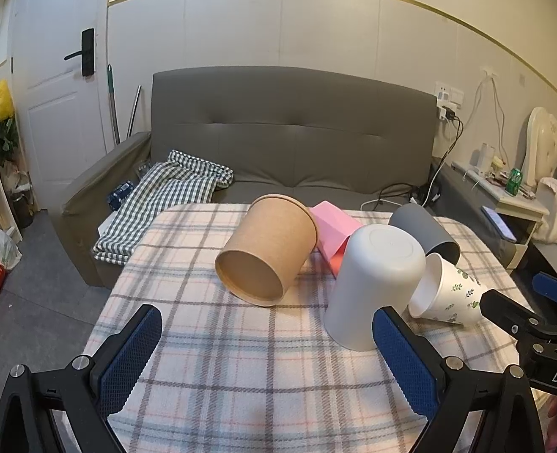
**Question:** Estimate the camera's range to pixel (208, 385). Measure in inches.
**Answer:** About 7.0 inches.

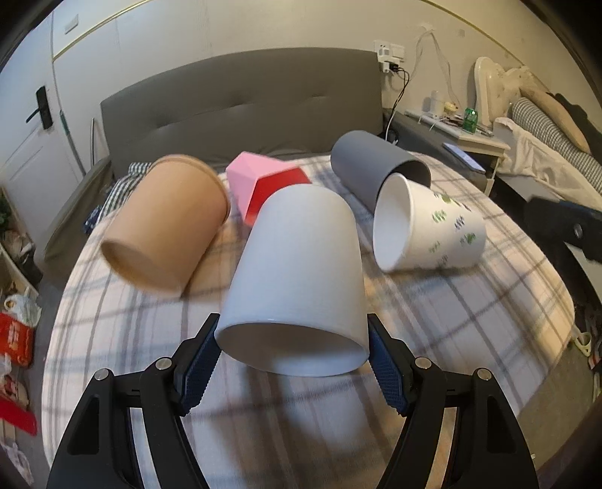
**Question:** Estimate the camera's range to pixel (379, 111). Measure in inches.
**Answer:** About 30.3 inches.

